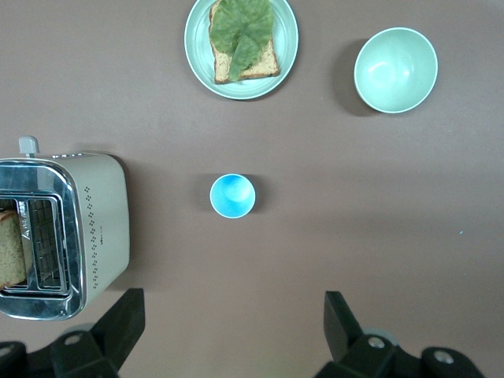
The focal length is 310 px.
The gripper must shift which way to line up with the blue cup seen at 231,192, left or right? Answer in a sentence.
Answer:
Relative to the end effector, the blue cup seen at 231,192 falls on the left.
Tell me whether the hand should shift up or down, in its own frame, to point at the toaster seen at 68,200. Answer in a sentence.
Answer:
In gripper coordinates, pointing straight at the toaster seen at 68,200 requires the gripper to move up.
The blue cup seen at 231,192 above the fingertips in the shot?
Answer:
Yes.
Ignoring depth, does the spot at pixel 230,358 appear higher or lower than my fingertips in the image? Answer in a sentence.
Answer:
The spot at pixel 230,358 is lower in the image.
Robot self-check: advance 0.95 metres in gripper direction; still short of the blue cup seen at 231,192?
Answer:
no
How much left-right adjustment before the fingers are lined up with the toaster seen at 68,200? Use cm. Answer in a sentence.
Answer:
The left-right offset of the toaster seen at 68,200 with respect to the end effector is 25.2 centimetres to the left.
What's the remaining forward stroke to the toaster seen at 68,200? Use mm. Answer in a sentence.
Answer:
The forward offset of the toaster seen at 68,200 from the gripper's fingertips along the tool axis is 266 millimetres.
